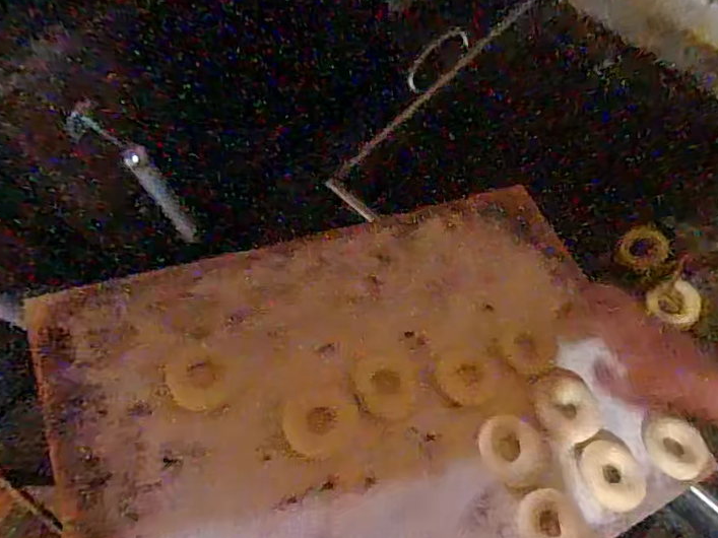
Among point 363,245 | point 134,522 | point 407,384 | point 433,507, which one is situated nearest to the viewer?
point 134,522

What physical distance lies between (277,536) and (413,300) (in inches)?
10.80

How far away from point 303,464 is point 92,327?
240 mm

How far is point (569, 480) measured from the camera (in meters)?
0.576

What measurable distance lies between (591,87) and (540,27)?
118 mm

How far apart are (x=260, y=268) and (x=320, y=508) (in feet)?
0.918

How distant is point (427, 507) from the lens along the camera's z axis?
1.815ft

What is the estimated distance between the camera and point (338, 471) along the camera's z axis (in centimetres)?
55.8

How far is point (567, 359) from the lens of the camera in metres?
0.651

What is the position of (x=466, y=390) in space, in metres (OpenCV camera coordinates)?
(0.114, 0.127, 0.610)

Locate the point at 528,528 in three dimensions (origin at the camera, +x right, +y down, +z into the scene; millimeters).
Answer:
(161, 245, 548)

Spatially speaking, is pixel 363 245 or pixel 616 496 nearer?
pixel 616 496

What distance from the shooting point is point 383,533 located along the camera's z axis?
0.537 metres

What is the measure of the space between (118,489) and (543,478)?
1.260ft

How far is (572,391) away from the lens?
2.069ft

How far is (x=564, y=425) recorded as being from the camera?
23.98 inches

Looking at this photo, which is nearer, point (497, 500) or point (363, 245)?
point (497, 500)

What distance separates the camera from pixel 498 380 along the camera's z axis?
2.029 ft

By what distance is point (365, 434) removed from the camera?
0.578 metres

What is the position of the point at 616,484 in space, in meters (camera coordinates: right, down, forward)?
(0.263, 0.220, 0.580)

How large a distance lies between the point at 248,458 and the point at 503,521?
245mm

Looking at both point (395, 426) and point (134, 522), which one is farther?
point (395, 426)

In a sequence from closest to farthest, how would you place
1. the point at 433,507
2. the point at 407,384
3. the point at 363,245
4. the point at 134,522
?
the point at 134,522 → the point at 433,507 → the point at 407,384 → the point at 363,245
